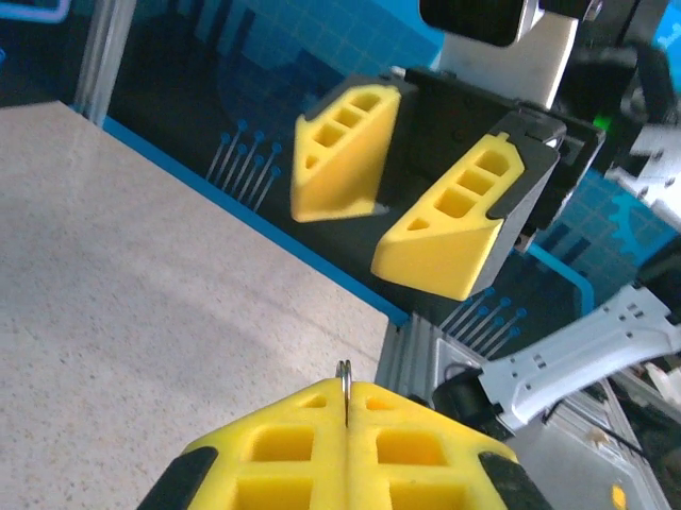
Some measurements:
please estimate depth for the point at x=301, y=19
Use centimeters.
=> 63.8
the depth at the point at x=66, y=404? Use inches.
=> 14.6
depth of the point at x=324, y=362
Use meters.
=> 0.580
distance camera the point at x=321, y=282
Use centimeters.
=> 72.6
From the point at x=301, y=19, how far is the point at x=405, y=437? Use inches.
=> 27.4
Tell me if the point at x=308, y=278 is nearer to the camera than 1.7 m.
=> yes
